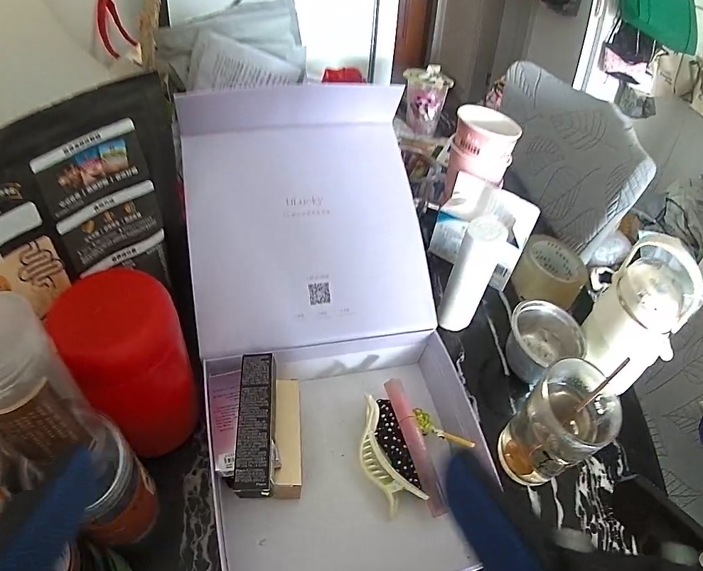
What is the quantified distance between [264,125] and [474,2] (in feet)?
10.408

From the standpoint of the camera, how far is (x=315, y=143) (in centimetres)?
42.7

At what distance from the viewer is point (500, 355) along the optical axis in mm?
482

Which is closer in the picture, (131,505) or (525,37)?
(131,505)

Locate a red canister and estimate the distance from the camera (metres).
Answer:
[124, 352], 0.251 metres

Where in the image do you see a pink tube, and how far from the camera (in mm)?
(411, 439), 359 mm

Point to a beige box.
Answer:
[288,439]

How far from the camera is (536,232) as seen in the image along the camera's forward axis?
684 mm

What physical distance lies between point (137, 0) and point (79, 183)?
2.648 ft

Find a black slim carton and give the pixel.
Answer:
[253,425]

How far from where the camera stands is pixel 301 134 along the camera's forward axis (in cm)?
42.6

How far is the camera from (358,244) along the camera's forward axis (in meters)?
0.413

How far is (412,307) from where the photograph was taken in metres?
0.414

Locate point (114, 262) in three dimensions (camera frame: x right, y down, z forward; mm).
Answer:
(-196, -23, 326)

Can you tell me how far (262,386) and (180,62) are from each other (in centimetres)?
44.6

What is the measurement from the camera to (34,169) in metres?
0.247

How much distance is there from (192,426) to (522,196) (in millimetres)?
681

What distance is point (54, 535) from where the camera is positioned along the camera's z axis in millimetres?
68

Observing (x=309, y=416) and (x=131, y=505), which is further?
(x=309, y=416)

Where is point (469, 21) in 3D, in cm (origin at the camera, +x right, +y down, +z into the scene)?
(99.0, -199.4, 281.5)

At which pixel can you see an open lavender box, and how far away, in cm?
(323, 545), 31.1 cm

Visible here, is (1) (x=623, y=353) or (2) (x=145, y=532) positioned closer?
(2) (x=145, y=532)
